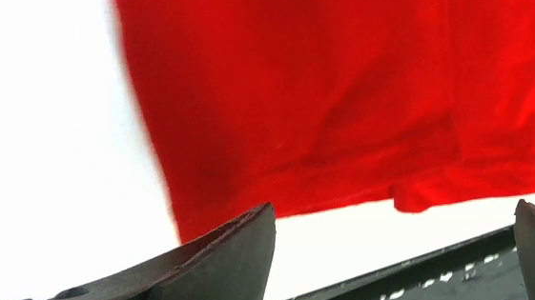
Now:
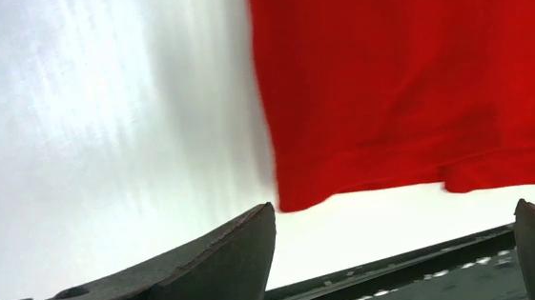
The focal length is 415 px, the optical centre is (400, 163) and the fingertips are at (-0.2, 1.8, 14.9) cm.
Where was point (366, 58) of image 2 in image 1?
[286, 65]
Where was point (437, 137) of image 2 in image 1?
[383, 152]
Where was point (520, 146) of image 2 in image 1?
[484, 156]
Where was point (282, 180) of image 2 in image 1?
[182, 217]
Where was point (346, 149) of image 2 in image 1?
[269, 172]
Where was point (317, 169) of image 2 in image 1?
[232, 198]
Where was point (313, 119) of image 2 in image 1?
[221, 141]
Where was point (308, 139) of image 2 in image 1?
[217, 165]
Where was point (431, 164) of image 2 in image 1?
[379, 182]
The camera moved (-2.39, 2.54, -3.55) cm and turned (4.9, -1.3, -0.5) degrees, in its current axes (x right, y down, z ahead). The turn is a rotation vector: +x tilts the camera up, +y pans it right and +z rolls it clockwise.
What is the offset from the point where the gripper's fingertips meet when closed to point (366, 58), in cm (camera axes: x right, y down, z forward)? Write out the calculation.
In image 1: (286, 65)
Lens distortion: small
With the camera's turn undone = (286, 65) rotated by (-4.9, 1.3, 0.5) degrees = (299, 101)
Shift in x = 299 - 366 = -67 px
Pixels from centre = 299 - 400 = -101 px
Depth = (focal length * move right - pixels from centre * move ahead) / shift = (415 * (-2.39) - (-101) * (-3.55)) / (-67) = (-991.85 - 358.55) / (-67) = -1350.4 / (-67) = 20.2 cm
Right of the camera = (x - centre x) * depth / focal length = (366 - 400) * 20.2 / 415 = -1.7 cm
Down from the camera = (y - centre y) * depth / focal length = (58 - 163) * 20.2 / 415 = -5.1 cm
From the fingertips = (right, down, depth) - fingertips = (-1.7, -5.1, 20.2) - (-0.2, 1.8, 14.9) = (-1.5, -6.9, 5.3) cm
Between the fingers? no
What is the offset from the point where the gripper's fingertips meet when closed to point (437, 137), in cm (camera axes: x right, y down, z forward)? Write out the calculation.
In image 1: (383, 152)
Lens distortion: small
With the camera's turn undone = (383, 152) rotated by (-4.9, 1.3, 0.5) degrees = (392, 187)
Shift in y = 187 - 137 = 50 px
Pixels from centre = 187 - 163 = 24 px
Depth = (focal length * move down - pixels from centre * move ahead) / shift = (415 * 2.54 - 24 * (-3.55)) / 50 = (1054.1 - (-85.2)) / 50 = 1139.3 / 50 = 22.8 cm
Right of the camera = (x - centre x) * depth / focal length = (437 - 400) * 22.8 / 415 = 2.0 cm
Down from the camera = (y - centre y) * depth / focal length = (137 - 163) * 22.8 / 415 = -1.4 cm
From the fingertips = (right, down, depth) - fingertips = (2.0, -1.4, 22.8) - (-0.2, 1.8, 14.9) = (2.2, -3.2, 7.9) cm
Between the fingers? no
